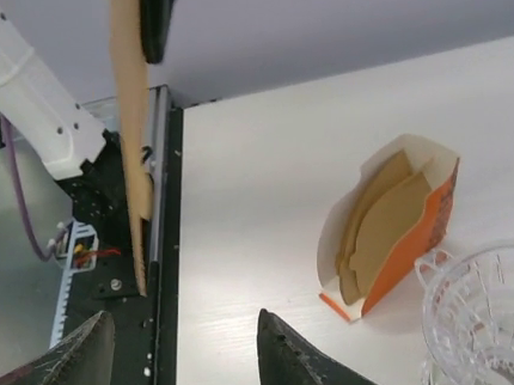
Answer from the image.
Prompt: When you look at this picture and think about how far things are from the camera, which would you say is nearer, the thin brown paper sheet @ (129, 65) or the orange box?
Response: The thin brown paper sheet.

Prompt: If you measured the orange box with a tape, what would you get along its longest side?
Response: Roughly 18.6 centimeters at its longest.

